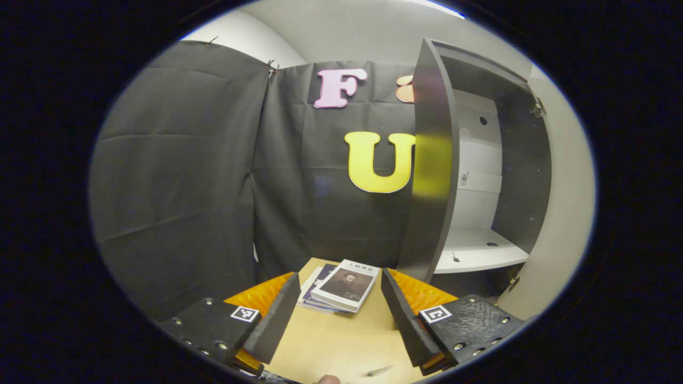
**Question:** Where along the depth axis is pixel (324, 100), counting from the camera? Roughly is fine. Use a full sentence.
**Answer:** Looking through the camera, pixel (324, 100) is about 0.83 m away.

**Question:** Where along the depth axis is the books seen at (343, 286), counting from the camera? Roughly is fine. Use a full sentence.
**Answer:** Looking through the camera, the books seen at (343, 286) is about 0.54 m away.

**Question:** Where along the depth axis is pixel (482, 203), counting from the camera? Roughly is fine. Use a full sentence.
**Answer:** Looking through the camera, pixel (482, 203) is about 0.50 m away.

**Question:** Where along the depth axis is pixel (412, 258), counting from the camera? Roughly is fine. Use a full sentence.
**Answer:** Looking through the camera, pixel (412, 258) is about 0.45 m away.

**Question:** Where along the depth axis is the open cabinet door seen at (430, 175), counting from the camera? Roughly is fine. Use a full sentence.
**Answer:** Looking through the camera, the open cabinet door seen at (430, 175) is about 0.38 m away.

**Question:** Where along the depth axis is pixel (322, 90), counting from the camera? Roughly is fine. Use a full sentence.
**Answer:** Looking through the camera, pixel (322, 90) is about 0.83 m away.

